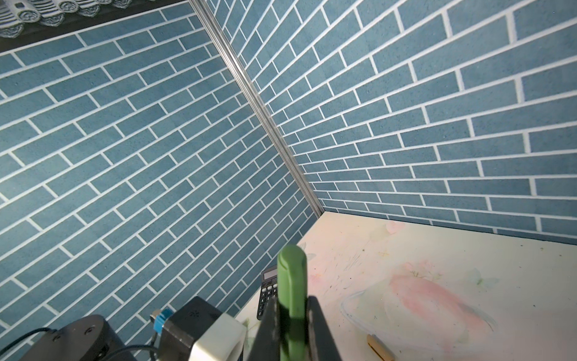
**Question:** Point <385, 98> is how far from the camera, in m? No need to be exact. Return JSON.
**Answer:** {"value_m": 0.44}

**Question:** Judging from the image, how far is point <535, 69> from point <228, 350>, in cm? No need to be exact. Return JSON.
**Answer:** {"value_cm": 46}

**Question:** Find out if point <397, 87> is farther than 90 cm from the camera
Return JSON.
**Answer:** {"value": false}

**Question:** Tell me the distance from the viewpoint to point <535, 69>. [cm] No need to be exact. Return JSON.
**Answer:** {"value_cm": 28}

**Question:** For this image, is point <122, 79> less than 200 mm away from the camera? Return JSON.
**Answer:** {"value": false}

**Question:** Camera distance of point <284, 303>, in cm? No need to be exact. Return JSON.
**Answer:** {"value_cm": 8}

